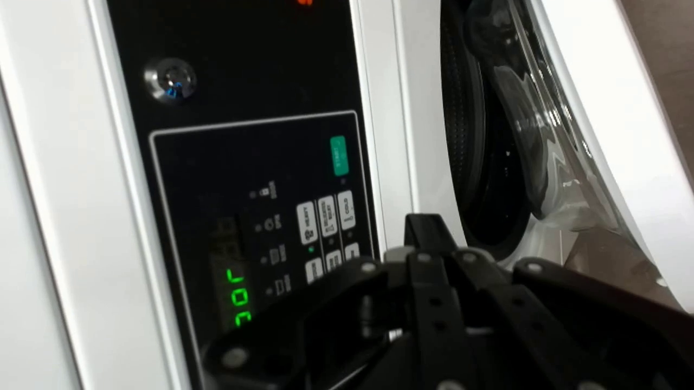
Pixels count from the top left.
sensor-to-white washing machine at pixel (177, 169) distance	18 centimeters.
